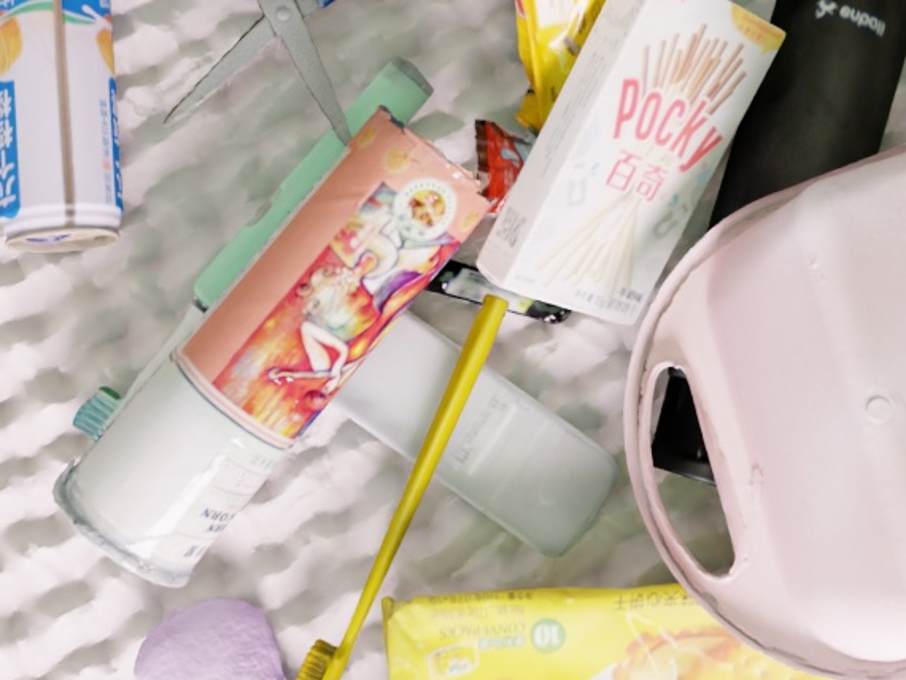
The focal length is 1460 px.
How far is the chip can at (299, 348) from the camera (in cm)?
63.6
